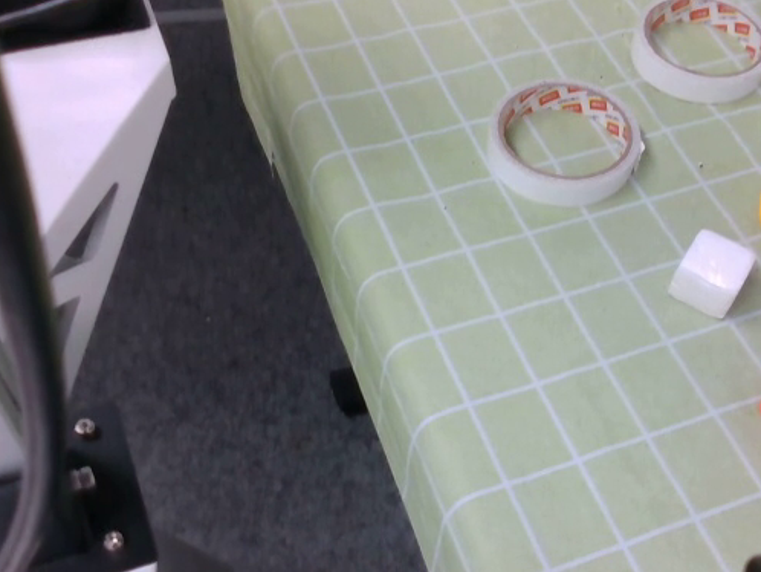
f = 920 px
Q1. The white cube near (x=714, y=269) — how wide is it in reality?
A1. 3.3cm

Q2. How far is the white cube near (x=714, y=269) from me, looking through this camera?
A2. 50.9cm

